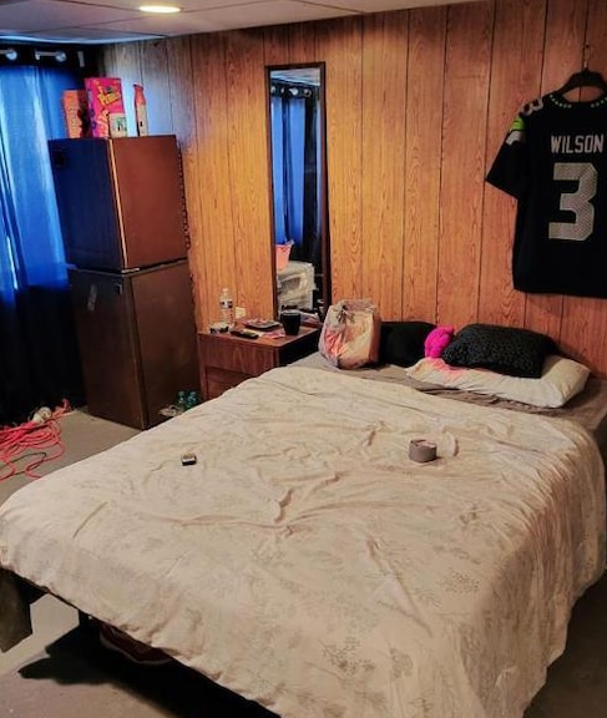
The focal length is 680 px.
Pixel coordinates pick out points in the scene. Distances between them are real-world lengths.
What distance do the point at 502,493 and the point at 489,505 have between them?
0.09 metres

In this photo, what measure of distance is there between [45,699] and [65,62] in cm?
358

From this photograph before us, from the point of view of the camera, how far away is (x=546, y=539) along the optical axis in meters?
2.02

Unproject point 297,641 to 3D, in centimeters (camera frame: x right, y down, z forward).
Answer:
(-1, 66, 160)

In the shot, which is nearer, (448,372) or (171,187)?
(448,372)

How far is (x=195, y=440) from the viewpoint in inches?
100

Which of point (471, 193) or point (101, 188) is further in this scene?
point (101, 188)

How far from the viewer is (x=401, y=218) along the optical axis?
11.1 ft

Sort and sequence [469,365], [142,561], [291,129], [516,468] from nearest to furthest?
1. [142,561]
2. [516,468]
3. [469,365]
4. [291,129]

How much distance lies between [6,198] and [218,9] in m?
1.87

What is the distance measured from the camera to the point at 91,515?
2.06 metres

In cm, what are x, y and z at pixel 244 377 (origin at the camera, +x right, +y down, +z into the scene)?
(-32, 10, 379)

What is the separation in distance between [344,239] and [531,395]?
135 centimetres

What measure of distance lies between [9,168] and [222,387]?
5.91 feet

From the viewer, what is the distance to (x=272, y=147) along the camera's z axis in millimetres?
3728

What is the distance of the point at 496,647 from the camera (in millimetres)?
1679

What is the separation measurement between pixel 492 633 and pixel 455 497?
18.7 inches

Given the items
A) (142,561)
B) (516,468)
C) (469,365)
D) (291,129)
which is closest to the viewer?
(142,561)

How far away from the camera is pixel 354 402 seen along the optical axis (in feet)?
9.42

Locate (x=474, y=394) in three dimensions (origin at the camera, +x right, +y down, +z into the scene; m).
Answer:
(0.72, 0.15, 2.89)

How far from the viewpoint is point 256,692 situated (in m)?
1.67

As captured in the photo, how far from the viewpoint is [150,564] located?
1857 mm

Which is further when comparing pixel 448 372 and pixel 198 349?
pixel 198 349
